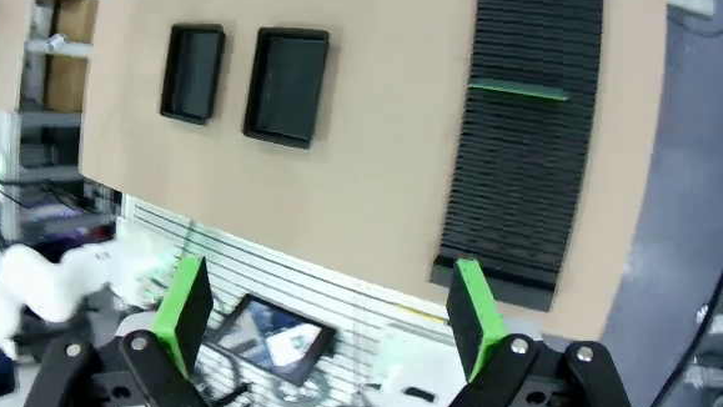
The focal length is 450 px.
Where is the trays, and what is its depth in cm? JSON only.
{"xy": [194, 70], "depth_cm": 85.5}
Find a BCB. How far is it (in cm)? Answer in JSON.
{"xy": [518, 91], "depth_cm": 54.1}
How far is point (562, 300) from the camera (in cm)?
54.2
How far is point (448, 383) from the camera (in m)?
0.710
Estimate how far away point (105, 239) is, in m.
2.454
